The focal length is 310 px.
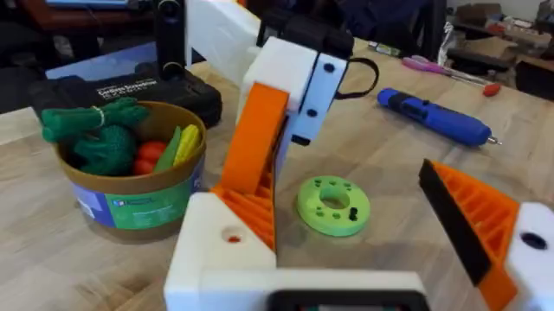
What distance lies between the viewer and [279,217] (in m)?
0.38

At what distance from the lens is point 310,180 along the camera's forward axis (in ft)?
1.33

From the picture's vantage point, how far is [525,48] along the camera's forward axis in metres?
1.47

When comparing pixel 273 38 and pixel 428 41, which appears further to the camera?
pixel 428 41

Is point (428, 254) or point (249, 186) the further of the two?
point (428, 254)

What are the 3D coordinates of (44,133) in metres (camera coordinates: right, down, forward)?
(-0.208, -0.023, 0.285)

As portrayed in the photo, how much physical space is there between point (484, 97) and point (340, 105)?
0.37 metres

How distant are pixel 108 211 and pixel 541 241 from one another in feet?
0.99

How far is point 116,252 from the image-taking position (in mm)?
317

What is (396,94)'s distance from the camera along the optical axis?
0.61 meters

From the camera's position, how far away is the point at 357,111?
615 millimetres

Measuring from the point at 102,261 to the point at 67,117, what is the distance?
14.2cm

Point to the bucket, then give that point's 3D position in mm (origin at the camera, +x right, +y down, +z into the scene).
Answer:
[131,185], at (-122, 23, 268)

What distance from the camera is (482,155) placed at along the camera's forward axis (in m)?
0.53

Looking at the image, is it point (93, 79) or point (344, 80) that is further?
point (93, 79)

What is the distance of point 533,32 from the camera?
149.8cm

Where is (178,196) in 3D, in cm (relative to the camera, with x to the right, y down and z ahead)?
(-9.3, 3.7, 30.6)
